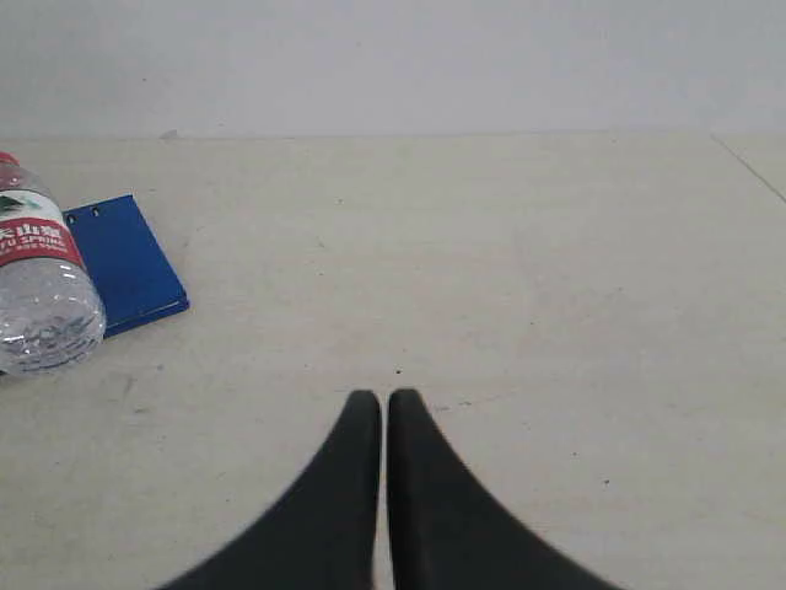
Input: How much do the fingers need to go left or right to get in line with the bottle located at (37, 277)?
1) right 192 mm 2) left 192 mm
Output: 2)
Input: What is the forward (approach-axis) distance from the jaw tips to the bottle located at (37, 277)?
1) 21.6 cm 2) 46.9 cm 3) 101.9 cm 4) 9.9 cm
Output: 1)
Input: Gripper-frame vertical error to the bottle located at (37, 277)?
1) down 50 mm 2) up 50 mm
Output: 1)
